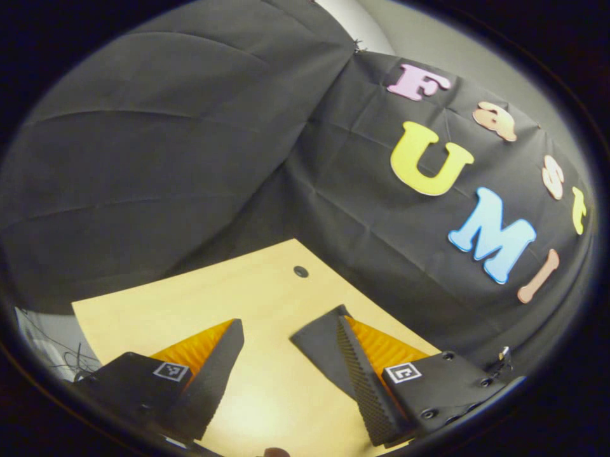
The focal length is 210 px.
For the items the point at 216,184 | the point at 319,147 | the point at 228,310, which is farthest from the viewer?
the point at 319,147

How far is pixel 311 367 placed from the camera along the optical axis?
37.3 cm

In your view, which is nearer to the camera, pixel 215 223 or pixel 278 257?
pixel 278 257

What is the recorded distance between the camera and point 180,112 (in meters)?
0.568

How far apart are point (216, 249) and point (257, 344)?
3.027 ft

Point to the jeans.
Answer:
[321,343]

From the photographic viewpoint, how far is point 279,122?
1.019 meters

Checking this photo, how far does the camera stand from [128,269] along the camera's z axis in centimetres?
67.8

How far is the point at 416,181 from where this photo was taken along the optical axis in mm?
827

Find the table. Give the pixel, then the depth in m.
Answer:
[204, 304], 0.390 m

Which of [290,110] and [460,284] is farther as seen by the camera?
[290,110]

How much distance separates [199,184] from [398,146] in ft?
3.316

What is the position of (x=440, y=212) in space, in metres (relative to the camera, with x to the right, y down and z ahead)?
(0.610, -0.084, 0.754)

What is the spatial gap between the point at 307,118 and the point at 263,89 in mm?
453

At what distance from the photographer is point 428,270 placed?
29.74 inches

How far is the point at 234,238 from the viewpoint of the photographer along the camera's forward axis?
4.155ft

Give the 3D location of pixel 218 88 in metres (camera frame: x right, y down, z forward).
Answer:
(-0.367, -0.712, 0.623)

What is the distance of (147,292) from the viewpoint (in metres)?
0.321

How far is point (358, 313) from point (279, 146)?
3.568 feet
